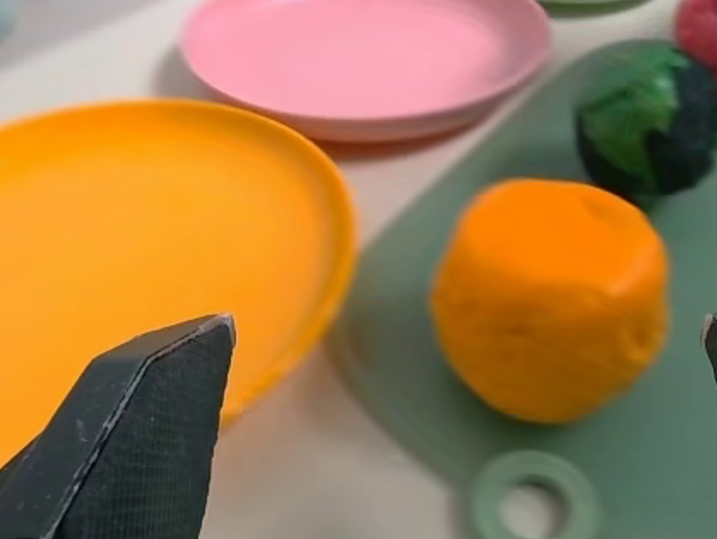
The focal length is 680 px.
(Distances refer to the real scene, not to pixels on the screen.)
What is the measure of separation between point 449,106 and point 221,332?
0.745 ft

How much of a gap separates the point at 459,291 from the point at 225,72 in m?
0.239

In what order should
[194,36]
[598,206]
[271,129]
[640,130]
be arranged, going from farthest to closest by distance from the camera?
[194,36] → [271,129] → [640,130] → [598,206]

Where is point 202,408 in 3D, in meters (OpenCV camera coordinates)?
(-0.020, 0.018, 0.090)

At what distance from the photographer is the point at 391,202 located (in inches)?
11.53

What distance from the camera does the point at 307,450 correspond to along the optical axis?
0.211 meters

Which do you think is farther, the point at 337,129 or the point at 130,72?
the point at 130,72

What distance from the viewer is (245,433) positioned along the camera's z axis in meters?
0.217

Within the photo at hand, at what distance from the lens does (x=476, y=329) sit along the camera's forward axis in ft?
0.593

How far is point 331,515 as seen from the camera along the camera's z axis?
195 millimetres

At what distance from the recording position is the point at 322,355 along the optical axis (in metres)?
0.235

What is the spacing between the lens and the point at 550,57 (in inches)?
14.91

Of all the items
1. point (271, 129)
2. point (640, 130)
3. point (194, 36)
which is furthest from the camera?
point (194, 36)

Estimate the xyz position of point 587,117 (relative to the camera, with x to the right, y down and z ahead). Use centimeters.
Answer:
(8.8, -5.8, 25.2)

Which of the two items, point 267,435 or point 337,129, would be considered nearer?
point 267,435

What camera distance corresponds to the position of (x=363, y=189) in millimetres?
301

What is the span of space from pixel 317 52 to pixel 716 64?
0.685ft

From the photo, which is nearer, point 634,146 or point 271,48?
point 634,146

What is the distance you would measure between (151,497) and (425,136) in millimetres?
272

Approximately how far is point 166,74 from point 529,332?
0.296 meters

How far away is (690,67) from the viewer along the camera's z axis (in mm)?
239

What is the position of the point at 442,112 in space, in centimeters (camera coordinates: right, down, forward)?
(3.8, -7.0, 30.0)

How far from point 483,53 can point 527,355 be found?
24.5cm
